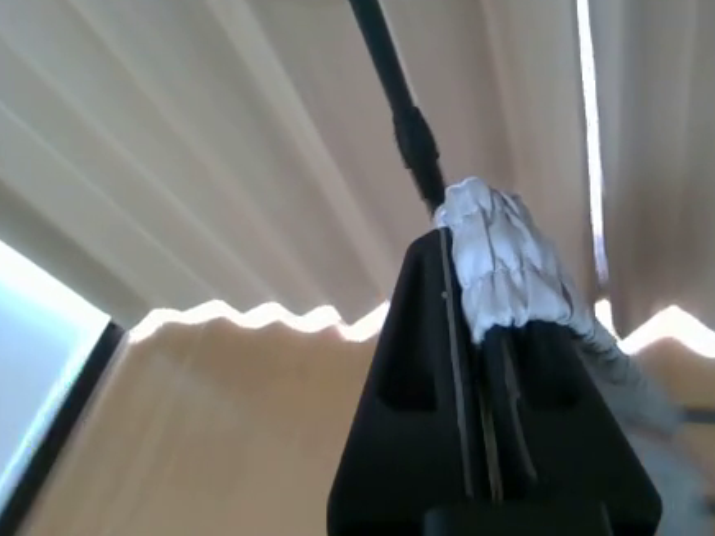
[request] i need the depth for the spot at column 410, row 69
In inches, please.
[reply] ~27.9 inches.
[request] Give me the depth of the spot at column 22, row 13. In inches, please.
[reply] ~33.0 inches.
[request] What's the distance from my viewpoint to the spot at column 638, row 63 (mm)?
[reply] ~616 millimetres.
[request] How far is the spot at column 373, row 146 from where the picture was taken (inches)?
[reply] ~33.9 inches.
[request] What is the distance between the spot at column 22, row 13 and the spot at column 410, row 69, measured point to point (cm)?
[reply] ~57.6 centimetres.
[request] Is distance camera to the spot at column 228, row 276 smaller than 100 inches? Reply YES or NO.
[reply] YES.
